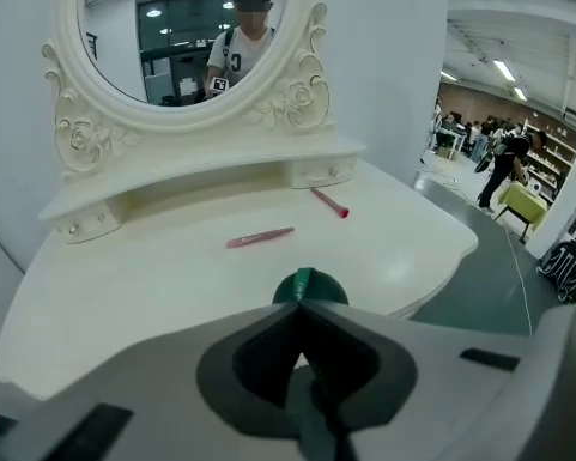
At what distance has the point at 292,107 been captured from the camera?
1.194 ft

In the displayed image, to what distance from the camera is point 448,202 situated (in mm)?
1994

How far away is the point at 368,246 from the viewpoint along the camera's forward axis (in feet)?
0.887

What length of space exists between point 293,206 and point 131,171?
344 mm

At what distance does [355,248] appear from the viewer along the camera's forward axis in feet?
0.882

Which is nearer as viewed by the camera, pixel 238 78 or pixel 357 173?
pixel 238 78

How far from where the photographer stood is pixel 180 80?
285 mm

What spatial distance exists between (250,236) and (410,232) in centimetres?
28.0

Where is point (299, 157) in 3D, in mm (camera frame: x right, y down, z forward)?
(23, -143, 334)

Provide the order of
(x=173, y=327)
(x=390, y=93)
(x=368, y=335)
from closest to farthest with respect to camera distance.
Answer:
(x=368, y=335) < (x=173, y=327) < (x=390, y=93)

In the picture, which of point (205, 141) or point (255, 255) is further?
point (205, 141)

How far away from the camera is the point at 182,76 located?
28.1cm

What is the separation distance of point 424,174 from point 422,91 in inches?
118.76

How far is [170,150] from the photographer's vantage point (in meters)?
0.334

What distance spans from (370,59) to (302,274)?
603 mm

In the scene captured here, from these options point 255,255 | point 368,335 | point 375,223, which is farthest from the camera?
point 375,223

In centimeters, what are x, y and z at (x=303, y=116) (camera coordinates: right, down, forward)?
(3.7, -28.1, 39.2)

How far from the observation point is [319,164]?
367mm

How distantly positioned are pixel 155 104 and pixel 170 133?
0.245 feet

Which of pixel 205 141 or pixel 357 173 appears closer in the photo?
pixel 205 141

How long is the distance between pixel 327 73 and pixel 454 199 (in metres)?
2.949

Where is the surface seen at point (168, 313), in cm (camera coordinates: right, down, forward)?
(-14.7, 10.4, 19.4)

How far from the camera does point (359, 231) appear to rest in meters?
0.295
